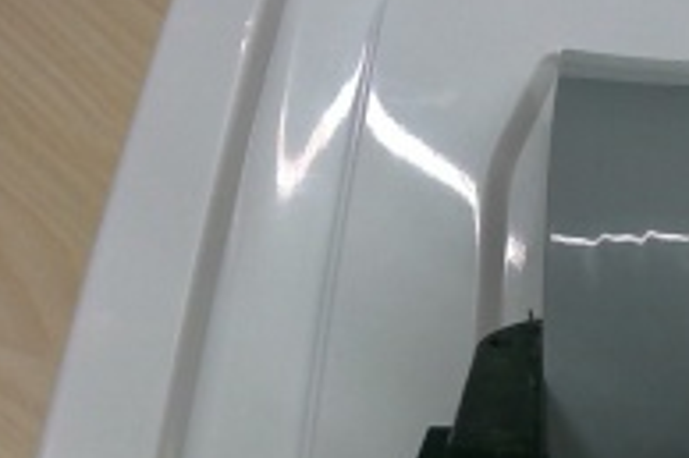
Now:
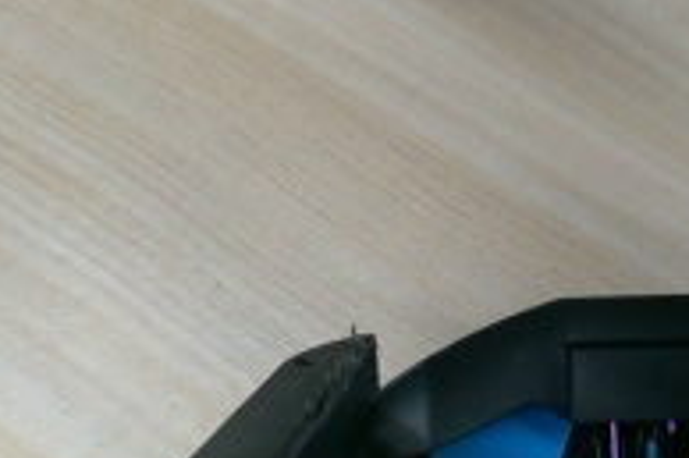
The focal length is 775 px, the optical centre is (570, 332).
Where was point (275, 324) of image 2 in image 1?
out of view
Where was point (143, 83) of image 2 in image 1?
out of view
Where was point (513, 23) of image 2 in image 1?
out of view
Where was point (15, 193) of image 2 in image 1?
out of view
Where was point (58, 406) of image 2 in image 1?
out of view
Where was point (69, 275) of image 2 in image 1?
out of view
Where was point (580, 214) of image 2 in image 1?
out of view
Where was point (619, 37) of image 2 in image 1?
out of view
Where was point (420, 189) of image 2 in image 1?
out of view
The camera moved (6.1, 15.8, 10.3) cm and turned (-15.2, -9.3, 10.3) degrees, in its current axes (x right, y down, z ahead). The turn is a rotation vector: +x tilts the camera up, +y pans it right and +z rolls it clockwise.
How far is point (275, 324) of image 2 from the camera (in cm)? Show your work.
Same point in image 1: out of view, so can't triangulate
Estimated depth: about 13.3 cm
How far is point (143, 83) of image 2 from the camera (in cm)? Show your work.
Same point in image 1: out of view, so can't triangulate
Estimated depth: about 14.0 cm
